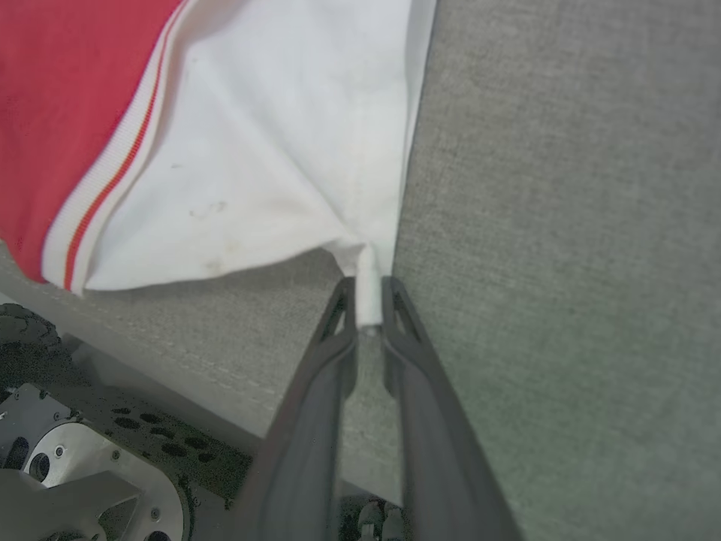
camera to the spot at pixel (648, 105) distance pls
10.2 centimeters
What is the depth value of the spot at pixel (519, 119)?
10.9 centimeters
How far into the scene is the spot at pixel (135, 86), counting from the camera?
14.0 centimeters
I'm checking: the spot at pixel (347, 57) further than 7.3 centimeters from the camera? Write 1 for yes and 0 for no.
1
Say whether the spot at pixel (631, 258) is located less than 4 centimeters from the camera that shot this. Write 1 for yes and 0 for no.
0
